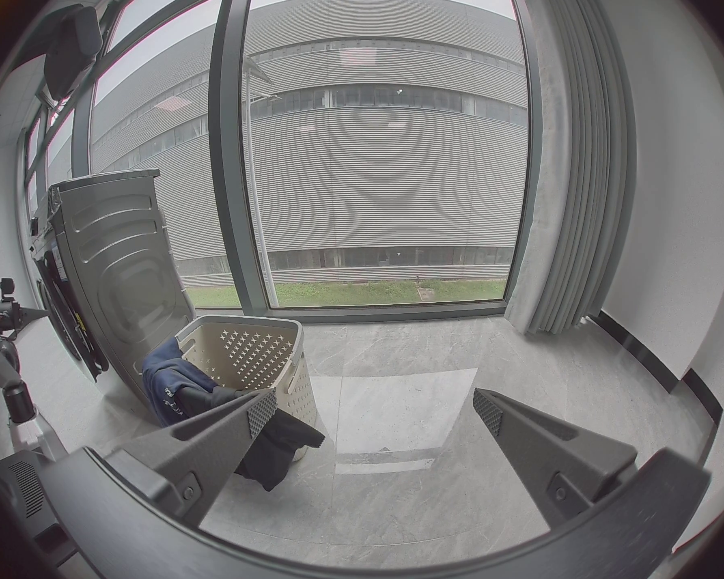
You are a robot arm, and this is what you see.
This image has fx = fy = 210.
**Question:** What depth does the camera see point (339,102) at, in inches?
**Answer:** 29 inches

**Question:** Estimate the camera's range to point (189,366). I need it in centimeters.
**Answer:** 45 centimeters

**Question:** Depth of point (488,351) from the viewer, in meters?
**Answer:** 0.87 meters

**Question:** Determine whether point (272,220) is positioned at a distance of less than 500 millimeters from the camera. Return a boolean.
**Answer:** False

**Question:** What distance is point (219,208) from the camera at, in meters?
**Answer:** 0.78 meters

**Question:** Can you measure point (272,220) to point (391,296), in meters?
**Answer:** 0.74 meters

